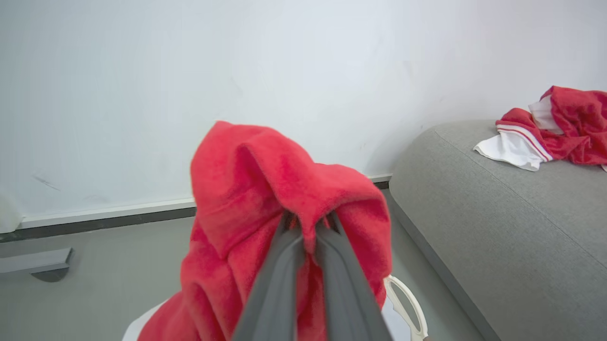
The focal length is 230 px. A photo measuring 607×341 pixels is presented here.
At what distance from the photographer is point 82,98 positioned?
0.439 metres

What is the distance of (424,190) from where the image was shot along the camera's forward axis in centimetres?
57.5

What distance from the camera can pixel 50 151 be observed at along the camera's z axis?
47.8cm

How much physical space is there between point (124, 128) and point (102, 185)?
18.1 centimetres

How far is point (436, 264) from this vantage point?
22.79 inches

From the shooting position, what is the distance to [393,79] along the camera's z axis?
24.11 inches

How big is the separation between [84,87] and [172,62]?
0.572 ft

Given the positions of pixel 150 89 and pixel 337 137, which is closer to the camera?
pixel 150 89

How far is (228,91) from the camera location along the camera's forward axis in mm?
514

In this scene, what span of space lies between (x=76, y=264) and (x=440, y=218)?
0.893 metres

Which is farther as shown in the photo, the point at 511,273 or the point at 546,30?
the point at 546,30

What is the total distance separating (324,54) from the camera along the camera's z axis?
524 mm

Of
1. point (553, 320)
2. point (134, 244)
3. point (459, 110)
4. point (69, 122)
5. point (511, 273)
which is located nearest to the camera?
point (553, 320)

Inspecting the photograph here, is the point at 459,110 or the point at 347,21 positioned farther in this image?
the point at 459,110

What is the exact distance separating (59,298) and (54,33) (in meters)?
0.545

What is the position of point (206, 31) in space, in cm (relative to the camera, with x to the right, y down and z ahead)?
(-18.5, -28.7, 43.5)

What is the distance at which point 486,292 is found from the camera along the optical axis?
1.452ft

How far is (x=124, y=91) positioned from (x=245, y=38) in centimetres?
26.6

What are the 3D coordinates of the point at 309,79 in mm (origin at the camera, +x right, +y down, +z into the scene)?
(14, -243, 550)

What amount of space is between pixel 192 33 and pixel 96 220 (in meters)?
0.557

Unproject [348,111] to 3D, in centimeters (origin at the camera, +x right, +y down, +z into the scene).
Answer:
(12.3, -19.2, 63.5)

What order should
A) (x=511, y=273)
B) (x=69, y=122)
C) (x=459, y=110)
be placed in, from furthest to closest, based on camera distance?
(x=459, y=110) > (x=69, y=122) > (x=511, y=273)

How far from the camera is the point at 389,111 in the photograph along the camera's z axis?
2.219 ft
